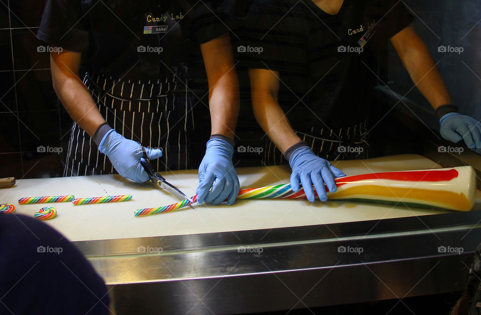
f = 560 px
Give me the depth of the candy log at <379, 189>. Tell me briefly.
4.6 ft, roughly.

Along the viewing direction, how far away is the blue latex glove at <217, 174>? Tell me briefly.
Its depth is about 4.7 ft.

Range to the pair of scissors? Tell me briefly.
4.9 ft.

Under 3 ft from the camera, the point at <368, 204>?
no

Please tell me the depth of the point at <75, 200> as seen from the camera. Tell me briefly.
Approximately 4.6 ft.

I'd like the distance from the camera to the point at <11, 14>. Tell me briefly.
That's 4.2 ft.

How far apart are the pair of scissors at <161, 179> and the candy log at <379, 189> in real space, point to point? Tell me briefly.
Estimated: 1.8 ft.

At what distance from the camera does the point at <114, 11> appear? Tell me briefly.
Close to 4.4 ft.

